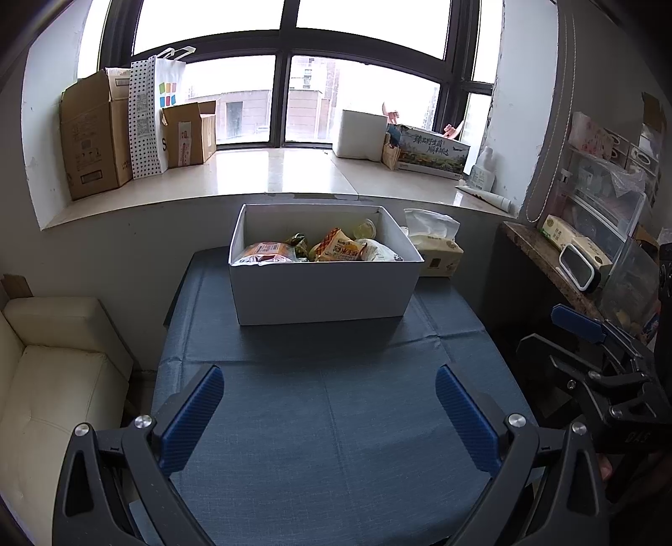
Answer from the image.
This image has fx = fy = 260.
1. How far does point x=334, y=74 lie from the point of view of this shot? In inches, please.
About 29.8 inches.
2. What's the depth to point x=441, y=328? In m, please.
Approximately 0.441 metres.
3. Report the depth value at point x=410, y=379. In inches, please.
Close to 14.1 inches.
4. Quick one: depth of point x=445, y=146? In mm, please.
It's 762 millimetres away.
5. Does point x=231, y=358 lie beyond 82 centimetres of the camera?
no
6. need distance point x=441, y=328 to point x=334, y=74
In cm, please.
~100.3 centimetres
